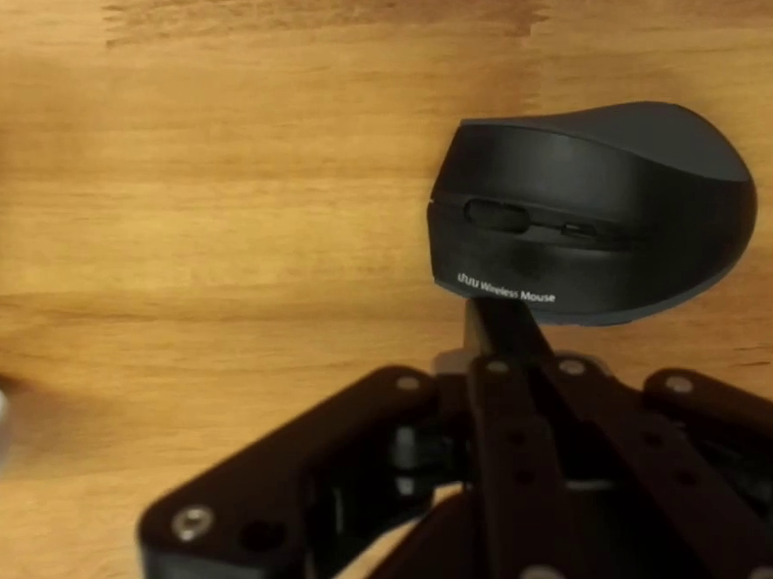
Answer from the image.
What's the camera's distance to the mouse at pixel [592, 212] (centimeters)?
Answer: The mouse at pixel [592, 212] appears at a camera distance of 17.9 centimeters.
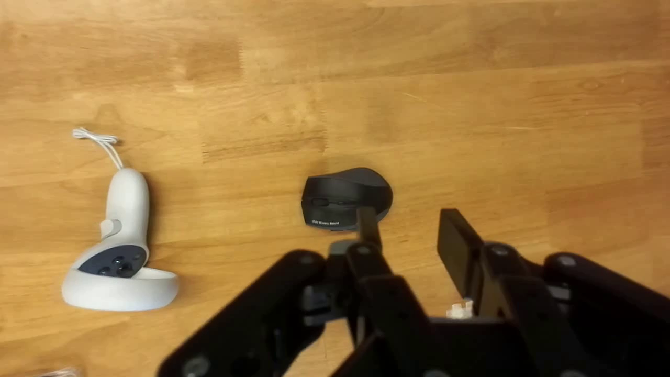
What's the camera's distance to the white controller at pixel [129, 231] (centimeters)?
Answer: The white controller at pixel [129, 231] appears at a camera distance of 36.8 centimeters.
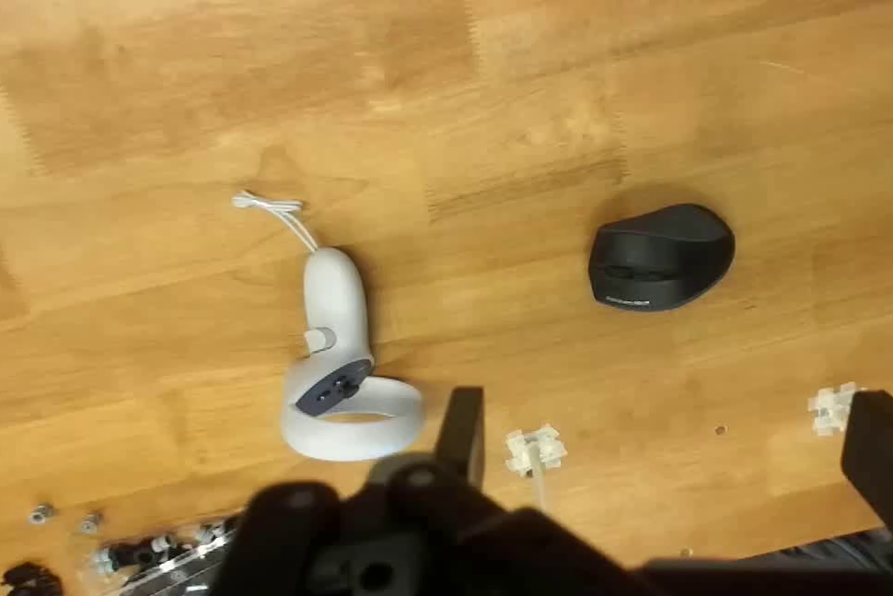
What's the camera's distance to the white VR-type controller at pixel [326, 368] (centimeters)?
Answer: The white VR-type controller at pixel [326, 368] appears at a camera distance of 43.6 centimeters.
